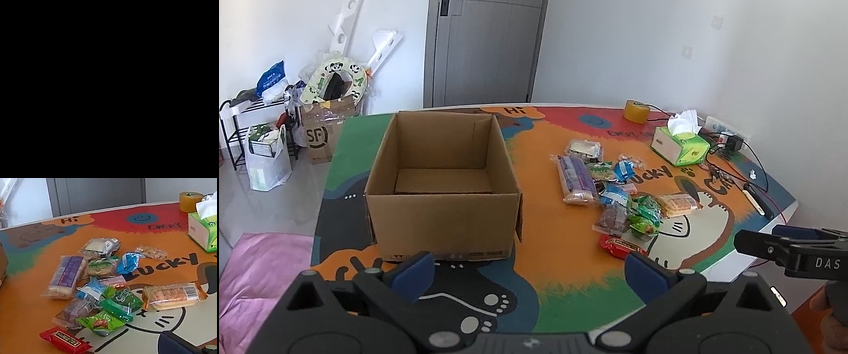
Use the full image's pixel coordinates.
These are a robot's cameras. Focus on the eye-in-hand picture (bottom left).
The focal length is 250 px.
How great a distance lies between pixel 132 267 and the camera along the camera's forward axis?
1.495 feet

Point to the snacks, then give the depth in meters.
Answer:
(97, 285), 0.394 meters

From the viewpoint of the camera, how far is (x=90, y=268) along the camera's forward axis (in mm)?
457

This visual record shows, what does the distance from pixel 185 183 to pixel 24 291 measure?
134.0cm

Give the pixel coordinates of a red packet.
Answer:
(66, 341)

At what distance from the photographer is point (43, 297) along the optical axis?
422 mm

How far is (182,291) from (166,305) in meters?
0.03

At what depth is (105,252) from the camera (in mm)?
502

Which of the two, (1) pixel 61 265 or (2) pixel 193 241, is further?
(2) pixel 193 241

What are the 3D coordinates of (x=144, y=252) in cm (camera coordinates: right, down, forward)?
(7.5, -2.8, 51.0)

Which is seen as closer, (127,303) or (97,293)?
(127,303)

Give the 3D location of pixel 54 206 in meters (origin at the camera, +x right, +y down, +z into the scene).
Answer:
(-0.464, -0.519, 2.109)

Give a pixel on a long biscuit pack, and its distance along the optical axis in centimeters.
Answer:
(172, 296), 36.3 centimeters

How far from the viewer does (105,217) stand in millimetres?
735

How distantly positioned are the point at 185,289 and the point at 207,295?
3.8 cm

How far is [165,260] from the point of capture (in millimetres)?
501

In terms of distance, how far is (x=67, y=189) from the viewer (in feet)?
6.80

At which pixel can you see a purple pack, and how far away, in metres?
(66,276), 0.422 metres

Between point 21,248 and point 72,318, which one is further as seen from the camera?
point 21,248

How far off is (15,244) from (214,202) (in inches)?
19.95

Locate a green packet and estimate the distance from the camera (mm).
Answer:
(98, 322), 324 mm

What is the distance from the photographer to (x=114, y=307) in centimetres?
35.1

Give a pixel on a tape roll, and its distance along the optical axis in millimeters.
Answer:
[190,202], 717 millimeters
